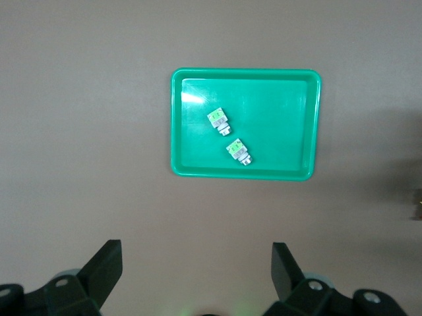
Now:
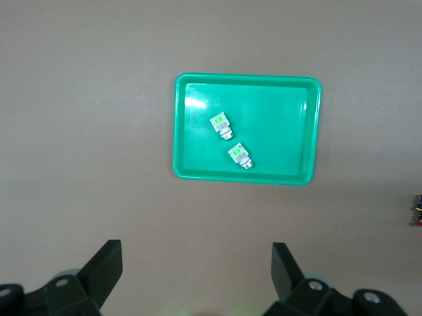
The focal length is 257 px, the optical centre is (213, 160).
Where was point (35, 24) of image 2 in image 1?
[26, 21]
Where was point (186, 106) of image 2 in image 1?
[183, 102]
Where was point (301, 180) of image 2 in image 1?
[302, 176]
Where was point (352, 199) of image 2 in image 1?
[354, 194]
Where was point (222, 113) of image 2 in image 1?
[219, 108]
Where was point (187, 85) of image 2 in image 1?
[183, 80]
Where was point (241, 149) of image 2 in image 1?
[240, 144]
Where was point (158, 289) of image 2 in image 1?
[159, 288]
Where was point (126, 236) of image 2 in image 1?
[126, 235]
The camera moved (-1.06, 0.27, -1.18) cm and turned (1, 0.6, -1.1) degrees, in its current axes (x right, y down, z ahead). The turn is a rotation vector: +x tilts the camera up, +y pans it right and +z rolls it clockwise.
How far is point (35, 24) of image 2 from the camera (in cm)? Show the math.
In image 1: (26, 21)
Lens distortion: small
With the camera's turn undone = (26, 21) rotated by (-1, -0.6, 1.1) degrees = (26, 22)
Parallax in x = 26 − 35 = -9 px, too small to triangulate
Depth by eye ≈ 61.3 cm
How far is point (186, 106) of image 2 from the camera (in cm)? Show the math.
In image 1: (183, 102)
Lens distortion: small
With the camera's turn undone = (183, 102) rotated by (-1, -0.6, 1.1) degrees = (181, 106)
Parallax in x = 181 − 186 = -5 px, too small to triangulate
Depth by eye ≈ 62.5 cm
